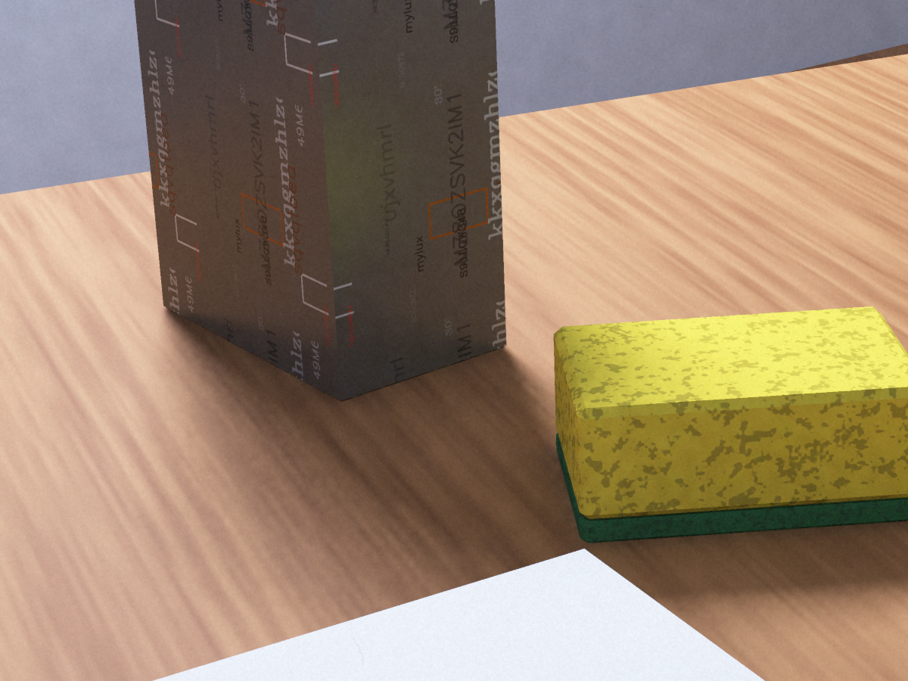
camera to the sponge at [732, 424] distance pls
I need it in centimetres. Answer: 54.3
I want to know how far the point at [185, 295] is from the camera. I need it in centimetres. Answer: 69.5
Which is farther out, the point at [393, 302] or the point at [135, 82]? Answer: point at [135, 82]
